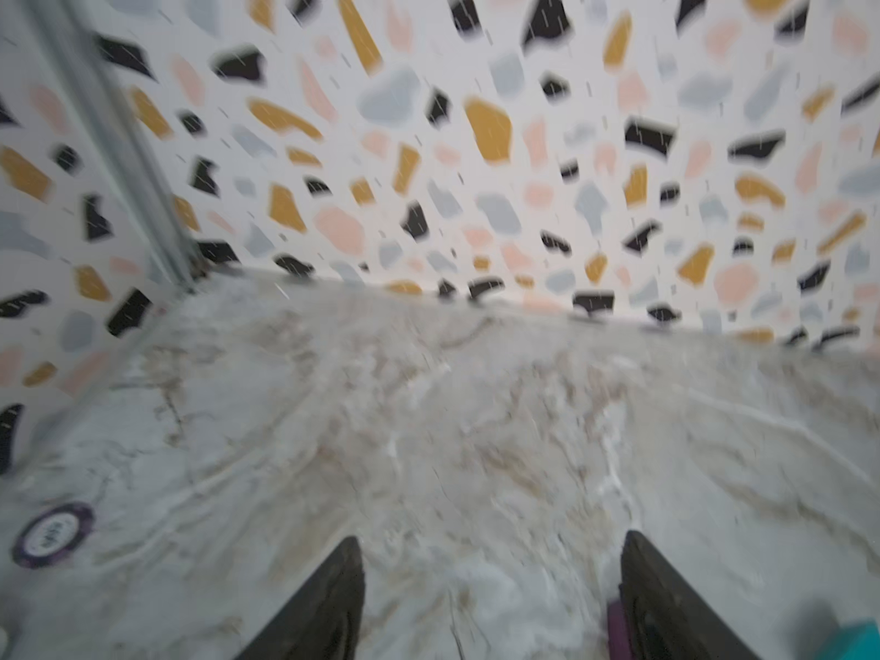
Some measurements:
you're the gripper. is the purple chip at (53, 534) less than 470 mm from your fingertips?
Answer: Yes
